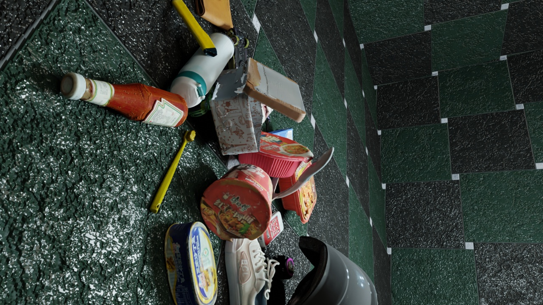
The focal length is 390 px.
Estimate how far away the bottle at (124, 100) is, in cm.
58.2
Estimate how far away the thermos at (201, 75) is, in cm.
77.0
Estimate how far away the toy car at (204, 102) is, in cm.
77.3
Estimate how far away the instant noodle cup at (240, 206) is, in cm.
77.3
